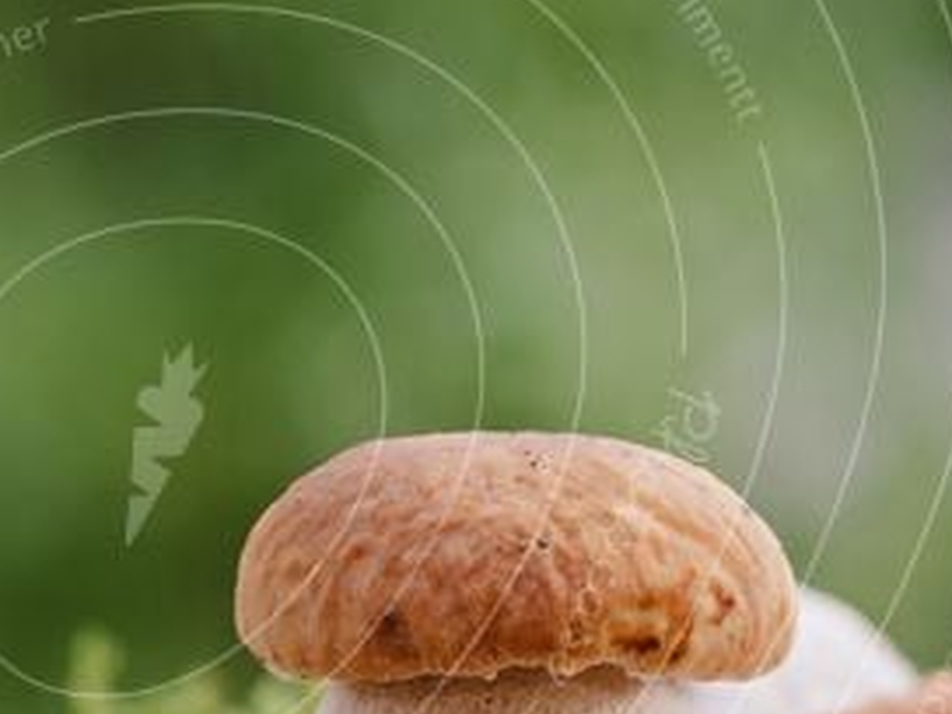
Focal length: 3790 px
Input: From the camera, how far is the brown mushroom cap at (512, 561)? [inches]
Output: 20.5 in
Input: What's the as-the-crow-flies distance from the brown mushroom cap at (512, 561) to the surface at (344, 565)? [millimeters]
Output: 24 mm
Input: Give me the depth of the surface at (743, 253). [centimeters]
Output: 71.5 cm
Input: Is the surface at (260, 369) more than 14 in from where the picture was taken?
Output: Yes
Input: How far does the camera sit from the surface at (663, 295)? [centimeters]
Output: 71.9 cm
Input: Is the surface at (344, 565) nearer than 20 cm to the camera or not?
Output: No
